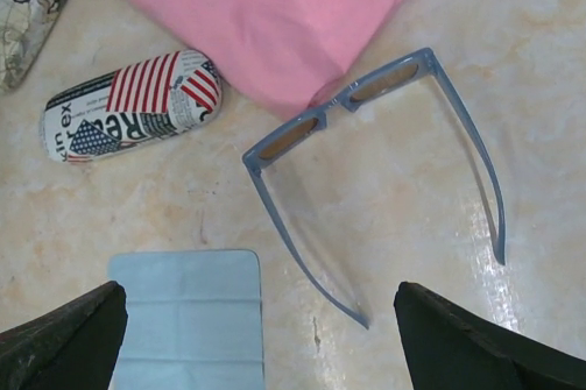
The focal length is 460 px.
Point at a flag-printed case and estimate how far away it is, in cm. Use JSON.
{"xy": [162, 96], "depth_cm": 33.9}
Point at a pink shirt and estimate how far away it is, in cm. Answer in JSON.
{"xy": [283, 14], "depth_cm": 33.2}
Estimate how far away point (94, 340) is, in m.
0.121
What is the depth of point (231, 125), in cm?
36.5
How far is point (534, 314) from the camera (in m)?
0.310
